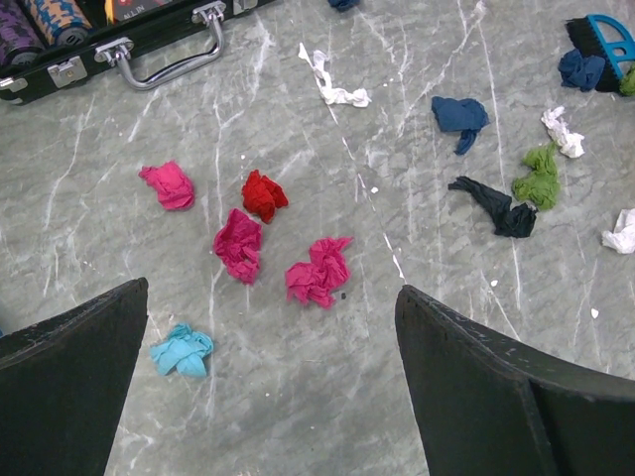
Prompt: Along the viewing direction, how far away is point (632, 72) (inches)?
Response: The depth is 19.9 in.

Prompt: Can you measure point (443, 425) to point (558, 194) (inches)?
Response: I get 16.9 in.

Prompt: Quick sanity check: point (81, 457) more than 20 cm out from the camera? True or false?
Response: False.

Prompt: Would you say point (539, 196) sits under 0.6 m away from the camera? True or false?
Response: True.

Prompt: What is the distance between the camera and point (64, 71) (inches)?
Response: Maybe 13.6 in.

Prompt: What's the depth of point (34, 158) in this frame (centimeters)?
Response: 35.0 cm, roughly.

